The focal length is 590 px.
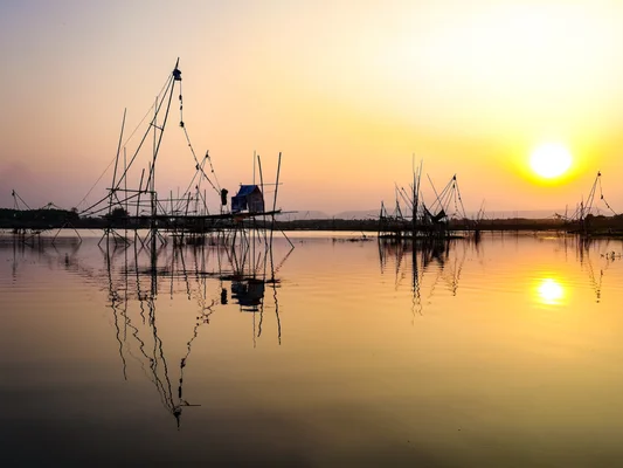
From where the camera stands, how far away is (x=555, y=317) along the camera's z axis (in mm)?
12311

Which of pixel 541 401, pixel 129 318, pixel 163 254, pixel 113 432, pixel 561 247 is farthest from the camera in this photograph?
pixel 561 247

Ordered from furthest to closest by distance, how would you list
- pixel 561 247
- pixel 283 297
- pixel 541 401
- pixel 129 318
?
pixel 561 247 → pixel 283 297 → pixel 129 318 → pixel 541 401

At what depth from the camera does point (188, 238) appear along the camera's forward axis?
68778 mm

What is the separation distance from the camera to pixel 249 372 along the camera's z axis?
7.68 metres

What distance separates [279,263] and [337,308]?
15.3 meters

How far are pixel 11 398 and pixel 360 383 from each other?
13.1 ft

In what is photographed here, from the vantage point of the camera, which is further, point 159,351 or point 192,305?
point 192,305

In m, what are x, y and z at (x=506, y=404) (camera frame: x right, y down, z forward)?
(2.10, 1.83, 6.42)

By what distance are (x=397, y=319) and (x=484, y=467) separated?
712 cm

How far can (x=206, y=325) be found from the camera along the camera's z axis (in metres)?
11.0

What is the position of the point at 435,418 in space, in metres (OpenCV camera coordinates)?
(1.24, 1.85, 5.97)

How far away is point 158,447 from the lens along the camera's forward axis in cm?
514

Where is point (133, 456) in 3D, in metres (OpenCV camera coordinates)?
(-1.49, 1.86, 4.92)

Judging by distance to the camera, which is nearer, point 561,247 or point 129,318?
point 129,318

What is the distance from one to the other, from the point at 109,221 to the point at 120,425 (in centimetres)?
4377

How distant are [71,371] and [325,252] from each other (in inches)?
1293

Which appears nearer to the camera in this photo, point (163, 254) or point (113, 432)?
point (113, 432)

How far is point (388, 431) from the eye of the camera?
559 cm

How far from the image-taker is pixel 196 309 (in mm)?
13129

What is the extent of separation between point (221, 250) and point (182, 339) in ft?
107

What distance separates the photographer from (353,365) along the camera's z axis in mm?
8154

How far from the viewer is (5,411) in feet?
19.8
